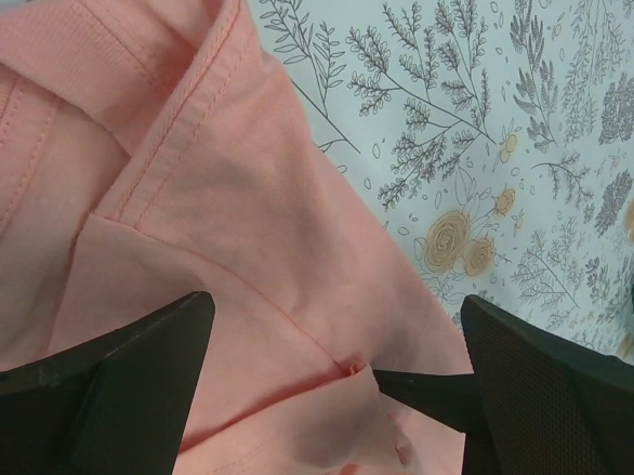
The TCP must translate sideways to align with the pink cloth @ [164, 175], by 4.9 centimetres to the left.
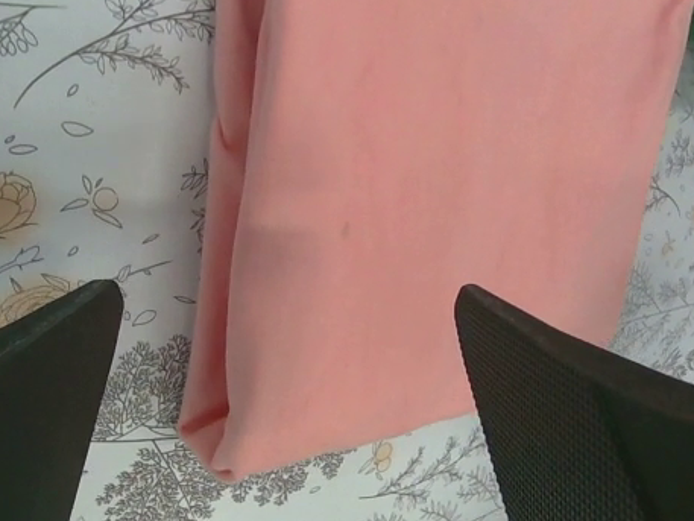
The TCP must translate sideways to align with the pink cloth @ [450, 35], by 5.7 centimetres to the right.
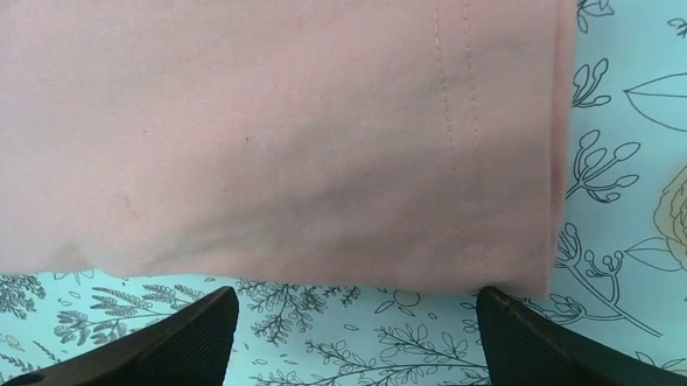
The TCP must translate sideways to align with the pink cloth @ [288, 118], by 2.0 centimetres to the left.
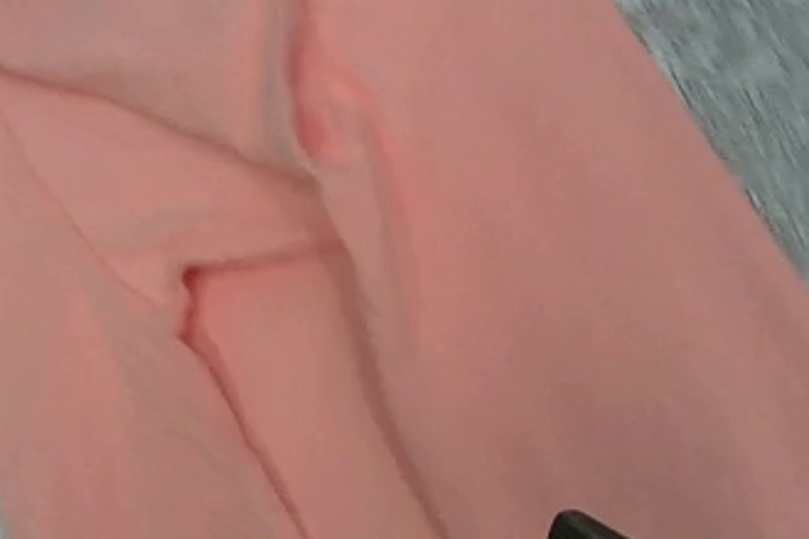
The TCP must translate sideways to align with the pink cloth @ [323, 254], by 1.4 centimetres to the right.
